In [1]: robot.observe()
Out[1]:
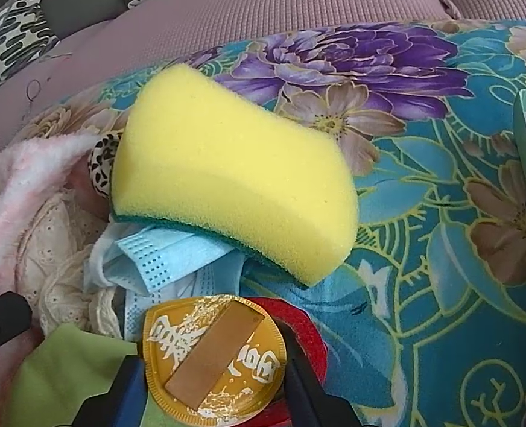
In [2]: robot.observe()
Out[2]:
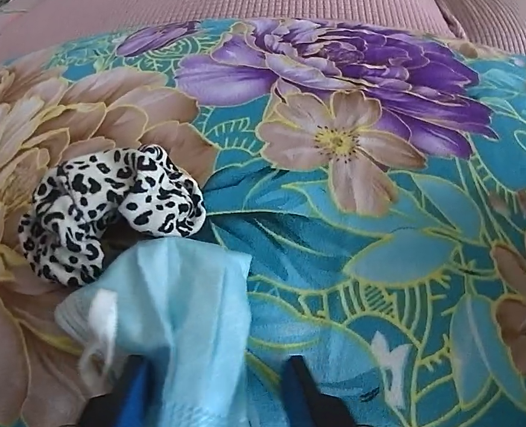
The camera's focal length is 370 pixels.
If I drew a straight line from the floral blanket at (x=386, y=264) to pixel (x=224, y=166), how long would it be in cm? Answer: From the floral blanket at (x=386, y=264) to pixel (x=224, y=166) it is 9.0 cm.
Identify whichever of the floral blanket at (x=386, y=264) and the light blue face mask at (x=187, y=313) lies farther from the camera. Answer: Ranking the floral blanket at (x=386, y=264) and the light blue face mask at (x=187, y=313) by depth, the farther comes out as the floral blanket.
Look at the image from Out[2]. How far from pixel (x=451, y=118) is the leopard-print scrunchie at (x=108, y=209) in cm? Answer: Going straight from the leopard-print scrunchie at (x=108, y=209) to pixel (x=451, y=118) covers 18.3 cm.
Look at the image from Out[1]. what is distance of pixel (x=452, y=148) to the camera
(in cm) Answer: The depth of pixel (x=452, y=148) is 17.9 cm.
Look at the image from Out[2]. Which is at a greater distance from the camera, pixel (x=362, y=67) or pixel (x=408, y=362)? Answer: In terms of distance to the camera, between pixel (x=362, y=67) and pixel (x=408, y=362) the larger belongs to pixel (x=362, y=67).
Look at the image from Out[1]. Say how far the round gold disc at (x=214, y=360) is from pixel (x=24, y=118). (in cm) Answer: Measured point to point, the round gold disc at (x=214, y=360) and pixel (x=24, y=118) are 73.6 cm apart.
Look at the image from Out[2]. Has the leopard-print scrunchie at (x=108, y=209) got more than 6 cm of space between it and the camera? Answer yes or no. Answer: yes
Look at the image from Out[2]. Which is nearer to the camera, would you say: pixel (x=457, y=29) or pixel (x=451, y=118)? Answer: Weighing pixel (x=457, y=29) against pixel (x=451, y=118) for camera distance, the nearer is pixel (x=451, y=118).
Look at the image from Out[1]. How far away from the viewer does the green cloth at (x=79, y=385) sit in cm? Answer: The green cloth at (x=79, y=385) lies at roughly 11.0 cm from the camera.
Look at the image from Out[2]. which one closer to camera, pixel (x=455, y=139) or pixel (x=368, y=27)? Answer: Pixel (x=455, y=139) and pixel (x=368, y=27) differ in depth, and the closer of them is pixel (x=455, y=139).
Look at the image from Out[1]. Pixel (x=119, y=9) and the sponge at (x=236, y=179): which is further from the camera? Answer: Checking pixel (x=119, y=9) against the sponge at (x=236, y=179), the farther from the camera turns out to be pixel (x=119, y=9).
